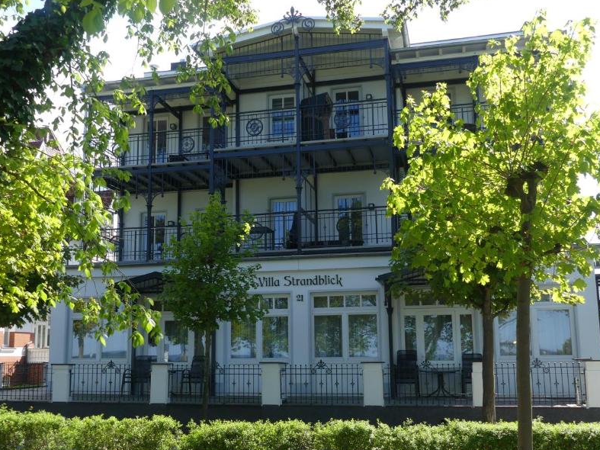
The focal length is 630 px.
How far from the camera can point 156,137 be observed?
22.3 meters

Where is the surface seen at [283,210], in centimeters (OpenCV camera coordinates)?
(-54, -49, 2108)

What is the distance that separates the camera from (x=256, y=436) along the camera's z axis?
9450 millimetres

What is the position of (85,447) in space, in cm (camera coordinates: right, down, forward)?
(-335, 347, 961)

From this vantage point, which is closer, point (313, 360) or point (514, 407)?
point (514, 407)

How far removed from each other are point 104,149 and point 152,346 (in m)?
13.8

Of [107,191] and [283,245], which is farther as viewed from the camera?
[107,191]

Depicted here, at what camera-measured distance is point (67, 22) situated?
543cm

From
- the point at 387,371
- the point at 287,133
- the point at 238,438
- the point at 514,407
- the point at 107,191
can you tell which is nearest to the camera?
the point at 238,438

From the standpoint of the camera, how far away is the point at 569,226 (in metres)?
7.33

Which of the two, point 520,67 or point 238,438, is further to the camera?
point 238,438

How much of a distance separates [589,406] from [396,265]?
5.57m

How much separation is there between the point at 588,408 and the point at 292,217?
403 inches

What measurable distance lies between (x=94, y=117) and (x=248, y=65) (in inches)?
605

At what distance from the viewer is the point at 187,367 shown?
1897 cm

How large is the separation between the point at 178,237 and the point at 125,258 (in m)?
2.40

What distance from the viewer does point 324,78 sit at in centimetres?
2156

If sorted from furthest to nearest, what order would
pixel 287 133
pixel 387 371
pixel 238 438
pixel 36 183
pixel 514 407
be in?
pixel 287 133 > pixel 387 371 > pixel 514 407 > pixel 238 438 > pixel 36 183

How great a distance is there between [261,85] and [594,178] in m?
15.9

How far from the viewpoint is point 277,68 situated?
69.9 feet

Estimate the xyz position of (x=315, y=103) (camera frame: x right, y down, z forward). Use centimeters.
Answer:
(47, -385, 2013)

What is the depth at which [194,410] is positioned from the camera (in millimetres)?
15202

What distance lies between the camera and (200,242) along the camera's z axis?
13.9m
